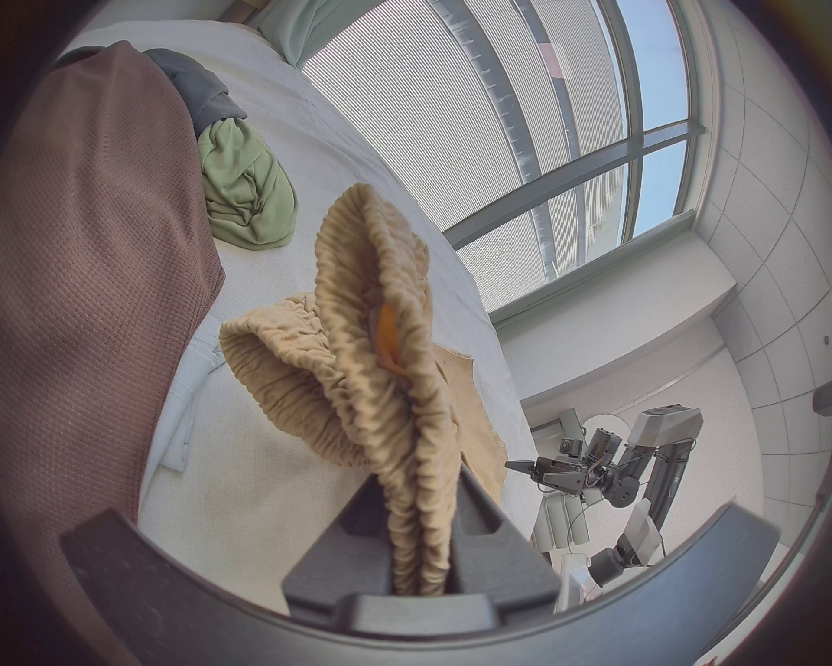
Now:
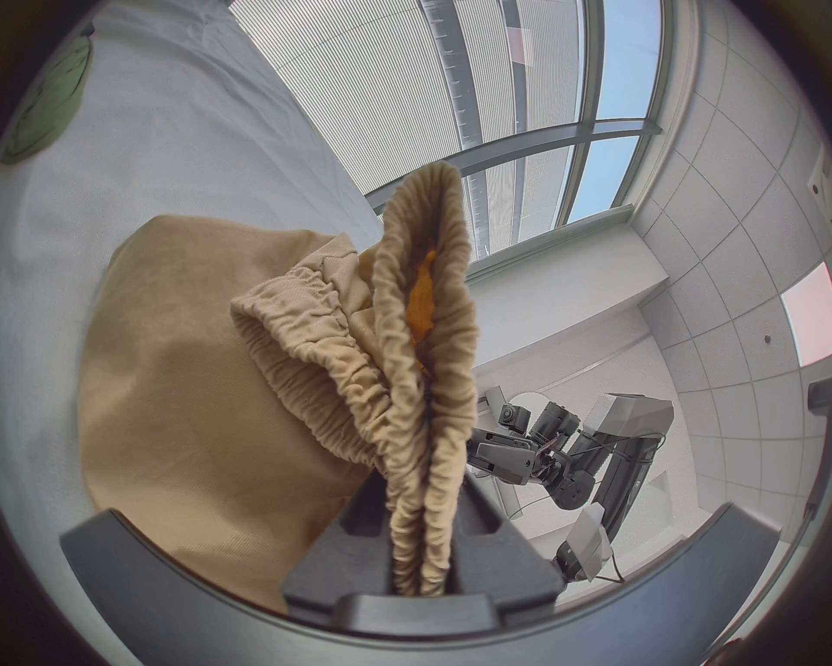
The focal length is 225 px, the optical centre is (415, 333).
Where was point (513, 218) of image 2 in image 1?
[578, 239]
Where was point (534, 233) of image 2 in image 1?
[601, 251]
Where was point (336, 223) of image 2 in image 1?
[439, 273]
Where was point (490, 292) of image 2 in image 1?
[560, 315]
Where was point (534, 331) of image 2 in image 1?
[606, 351]
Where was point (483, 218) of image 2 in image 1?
[550, 244]
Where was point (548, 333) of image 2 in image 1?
[621, 352]
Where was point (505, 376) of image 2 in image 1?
[577, 398]
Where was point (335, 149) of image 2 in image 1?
[414, 196]
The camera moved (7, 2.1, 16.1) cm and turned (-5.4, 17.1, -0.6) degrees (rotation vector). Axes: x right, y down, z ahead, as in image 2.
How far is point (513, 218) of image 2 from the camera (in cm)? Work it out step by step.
In image 1: (578, 239)
Lens distortion: too large to triangulate
Depth by eye ≈ 167.3 cm
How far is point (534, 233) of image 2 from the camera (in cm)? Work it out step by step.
In image 1: (601, 251)
Lens distortion: too large to triangulate
Depth by eye ≈ 192.9 cm
